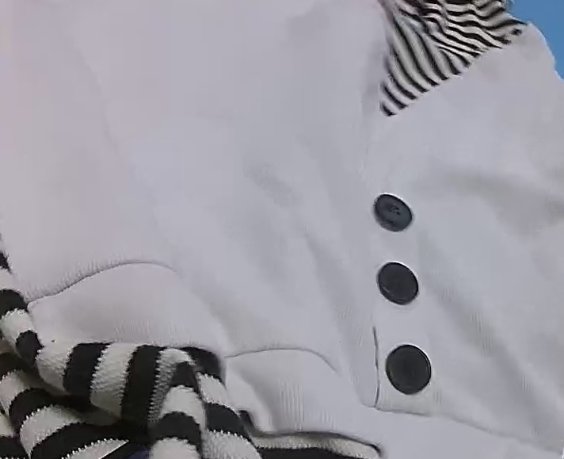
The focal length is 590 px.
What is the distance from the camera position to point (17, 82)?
24.1cm

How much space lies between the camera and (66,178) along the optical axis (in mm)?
222

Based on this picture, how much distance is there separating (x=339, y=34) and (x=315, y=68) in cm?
4.4

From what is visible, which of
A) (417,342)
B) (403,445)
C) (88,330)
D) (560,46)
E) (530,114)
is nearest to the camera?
(88,330)

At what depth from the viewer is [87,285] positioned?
0.194m

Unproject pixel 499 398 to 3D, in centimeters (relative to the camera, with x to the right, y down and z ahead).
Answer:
(10.2, 7.9, 25.8)

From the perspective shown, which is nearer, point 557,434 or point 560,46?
point 557,434

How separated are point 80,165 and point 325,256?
11.2 cm

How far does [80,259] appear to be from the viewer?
0.200 metres

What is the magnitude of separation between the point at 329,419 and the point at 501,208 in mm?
187

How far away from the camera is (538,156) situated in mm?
376

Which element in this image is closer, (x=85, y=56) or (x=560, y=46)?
(x=85, y=56)

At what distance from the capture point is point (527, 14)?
58.6cm

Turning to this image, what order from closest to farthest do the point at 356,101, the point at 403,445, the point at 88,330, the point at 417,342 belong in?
the point at 88,330 < the point at 403,445 < the point at 417,342 < the point at 356,101

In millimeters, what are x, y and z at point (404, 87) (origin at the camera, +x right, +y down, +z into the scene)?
(77, -94, 373)

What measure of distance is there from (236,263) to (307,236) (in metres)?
0.038

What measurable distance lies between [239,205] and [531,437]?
17.2 centimetres

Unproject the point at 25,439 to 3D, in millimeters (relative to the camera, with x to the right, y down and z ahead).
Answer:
(-83, 63, 166)

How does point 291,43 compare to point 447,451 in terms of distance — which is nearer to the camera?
point 447,451

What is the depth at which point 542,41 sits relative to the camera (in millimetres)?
499

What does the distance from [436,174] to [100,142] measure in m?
0.188

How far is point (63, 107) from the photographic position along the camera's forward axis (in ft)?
0.799

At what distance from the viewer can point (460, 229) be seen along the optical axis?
1.026ft
